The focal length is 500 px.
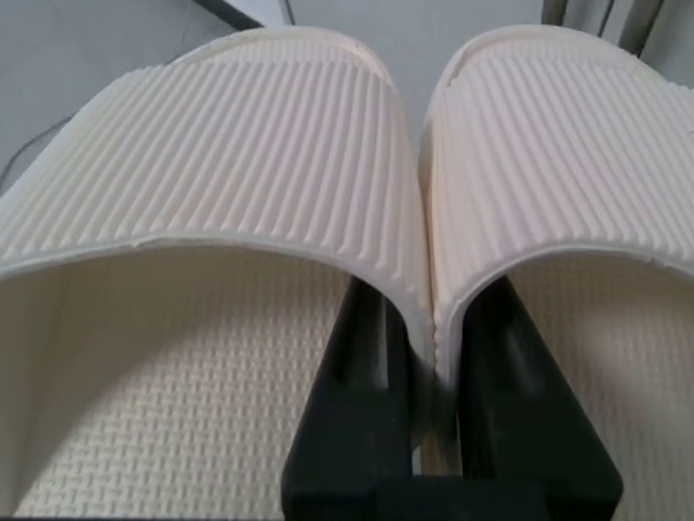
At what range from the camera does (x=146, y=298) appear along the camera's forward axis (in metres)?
0.132

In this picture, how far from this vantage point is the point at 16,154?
3.882ft

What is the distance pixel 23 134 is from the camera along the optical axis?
120.6cm

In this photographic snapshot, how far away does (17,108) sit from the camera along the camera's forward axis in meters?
1.243

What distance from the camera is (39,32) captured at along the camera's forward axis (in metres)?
1.342

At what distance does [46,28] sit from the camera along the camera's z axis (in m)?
1.345

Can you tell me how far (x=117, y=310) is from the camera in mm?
130

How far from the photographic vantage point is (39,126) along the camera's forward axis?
3.955 ft

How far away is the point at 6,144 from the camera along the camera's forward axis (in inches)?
47.23
